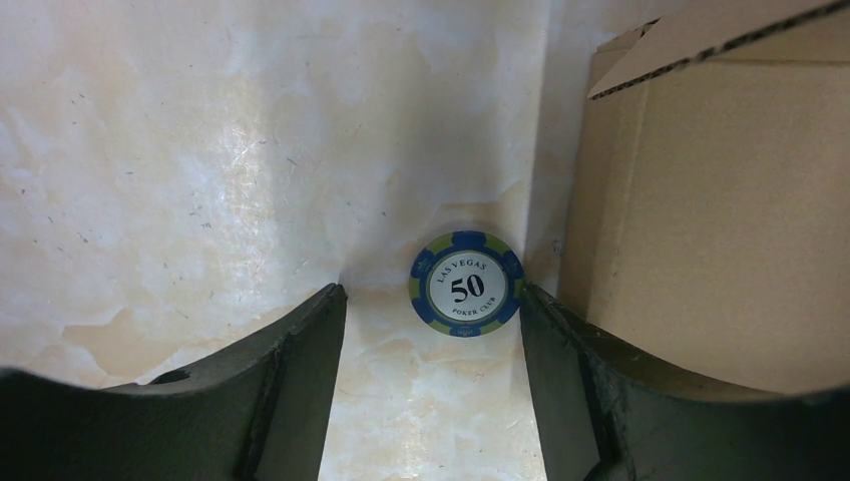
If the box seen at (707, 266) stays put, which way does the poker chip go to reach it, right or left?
Right.
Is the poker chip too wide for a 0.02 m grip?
Yep.
